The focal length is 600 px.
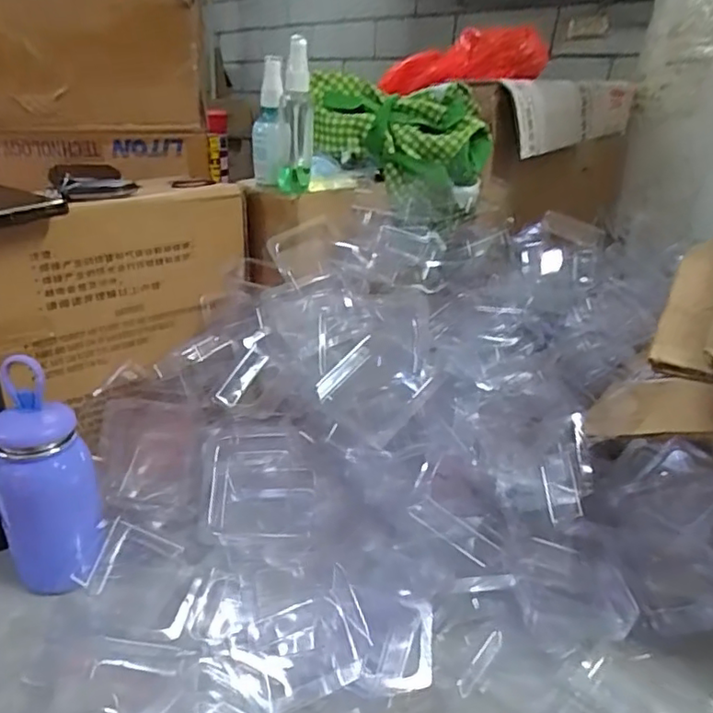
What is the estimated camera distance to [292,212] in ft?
2.05

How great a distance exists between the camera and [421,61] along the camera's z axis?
0.83 meters

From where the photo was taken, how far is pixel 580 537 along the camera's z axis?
48.1 centimetres

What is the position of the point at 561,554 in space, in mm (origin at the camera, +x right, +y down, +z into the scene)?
(156, 155, 471)

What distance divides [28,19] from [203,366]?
1.643ft

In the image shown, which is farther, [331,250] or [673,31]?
[673,31]

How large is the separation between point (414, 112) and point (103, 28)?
41.2cm

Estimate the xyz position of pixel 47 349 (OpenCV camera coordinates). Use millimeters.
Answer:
(-298, -6, 554)

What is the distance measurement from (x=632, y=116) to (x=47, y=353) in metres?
0.91

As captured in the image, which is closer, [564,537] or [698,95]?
[564,537]

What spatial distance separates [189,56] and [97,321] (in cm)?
39.0

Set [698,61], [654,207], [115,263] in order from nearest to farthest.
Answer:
[115,263], [698,61], [654,207]

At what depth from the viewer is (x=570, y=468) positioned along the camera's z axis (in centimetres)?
50.0

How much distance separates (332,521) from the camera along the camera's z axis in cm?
49.8

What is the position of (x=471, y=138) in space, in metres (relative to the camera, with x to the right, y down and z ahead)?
(0.119, -0.231, 0.689)

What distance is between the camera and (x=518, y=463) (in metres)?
0.49

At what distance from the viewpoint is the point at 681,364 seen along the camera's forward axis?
42.0 cm

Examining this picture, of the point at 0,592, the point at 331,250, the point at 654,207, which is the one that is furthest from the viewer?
the point at 654,207

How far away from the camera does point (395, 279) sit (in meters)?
0.62

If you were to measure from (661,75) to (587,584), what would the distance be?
800mm

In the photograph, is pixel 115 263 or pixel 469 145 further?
pixel 469 145

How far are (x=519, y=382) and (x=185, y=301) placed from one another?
350 mm

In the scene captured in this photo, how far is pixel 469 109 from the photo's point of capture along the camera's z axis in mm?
724
